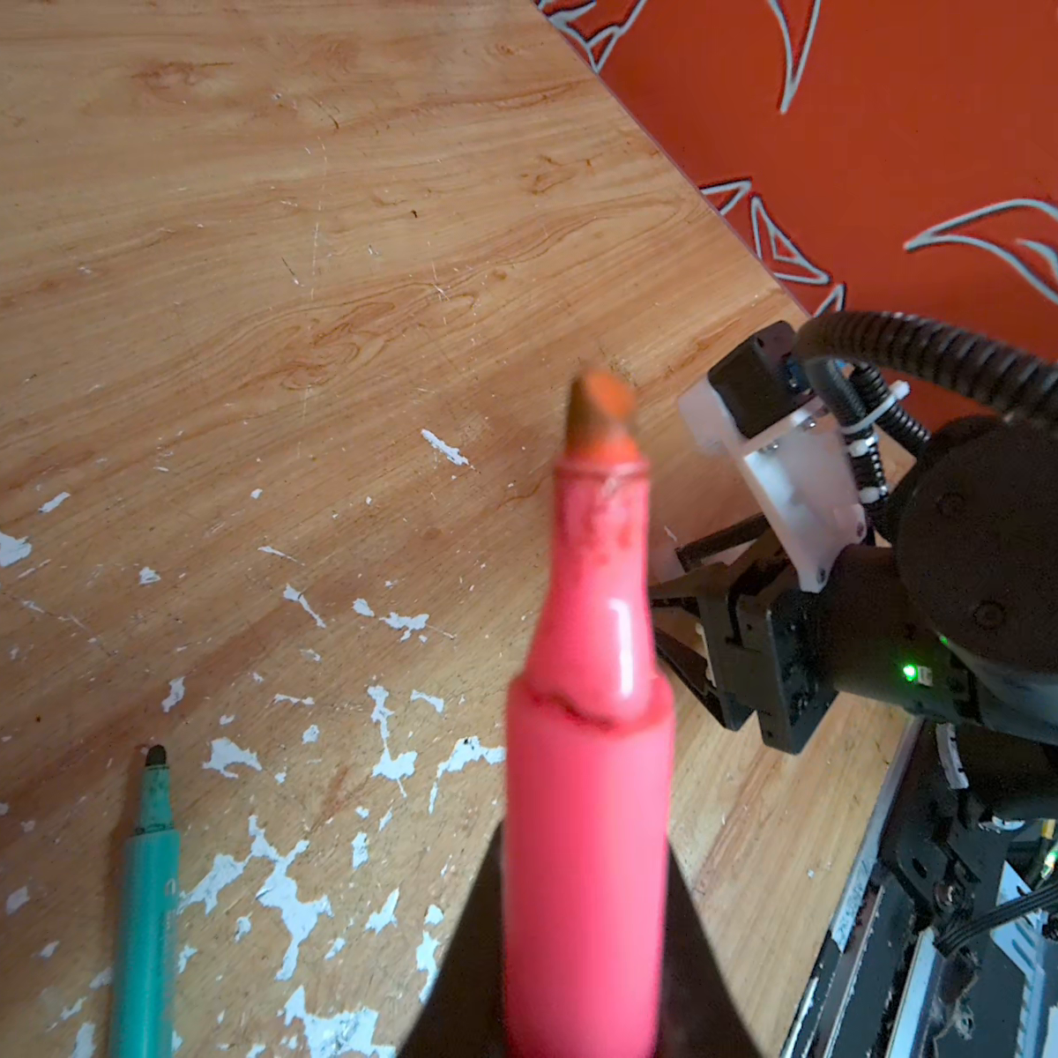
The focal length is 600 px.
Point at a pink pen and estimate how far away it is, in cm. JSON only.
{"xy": [589, 721], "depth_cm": 4.8}
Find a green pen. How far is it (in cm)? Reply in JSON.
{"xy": [148, 964], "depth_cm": 6.1}
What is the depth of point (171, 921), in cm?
18.5
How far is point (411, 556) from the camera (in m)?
0.279
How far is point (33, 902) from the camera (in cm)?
18.1
